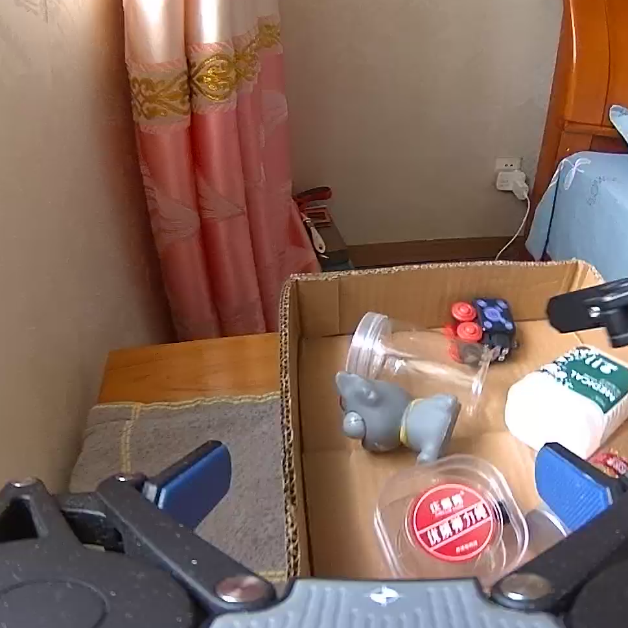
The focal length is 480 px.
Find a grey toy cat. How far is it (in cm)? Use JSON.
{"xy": [383, 416], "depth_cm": 27.7}
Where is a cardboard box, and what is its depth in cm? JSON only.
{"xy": [332, 480], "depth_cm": 28.9}
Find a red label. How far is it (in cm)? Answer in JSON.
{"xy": [452, 518], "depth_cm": 23.3}
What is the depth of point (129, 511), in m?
0.08
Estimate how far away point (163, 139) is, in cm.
45.2
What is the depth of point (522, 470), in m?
0.30
